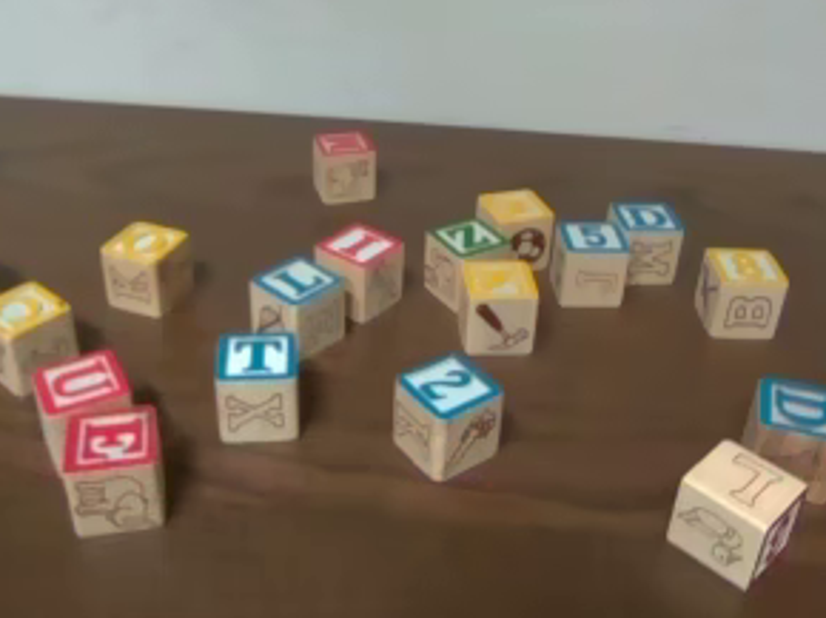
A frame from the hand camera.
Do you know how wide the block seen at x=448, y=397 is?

1.7in

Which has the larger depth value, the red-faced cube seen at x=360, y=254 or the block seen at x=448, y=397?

the red-faced cube

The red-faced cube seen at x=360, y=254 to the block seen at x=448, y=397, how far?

4.1in

